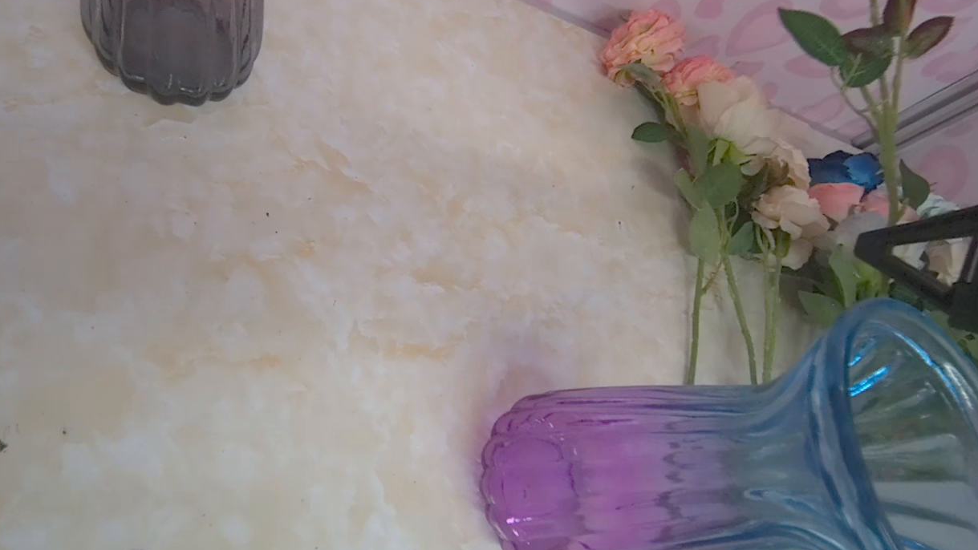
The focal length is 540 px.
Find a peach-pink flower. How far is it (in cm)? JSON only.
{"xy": [651, 35], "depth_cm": 50.6}
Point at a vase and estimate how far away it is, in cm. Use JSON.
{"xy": [859, 467], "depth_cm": 15.4}
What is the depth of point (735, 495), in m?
0.20
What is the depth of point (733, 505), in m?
0.21
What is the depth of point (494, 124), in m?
0.46
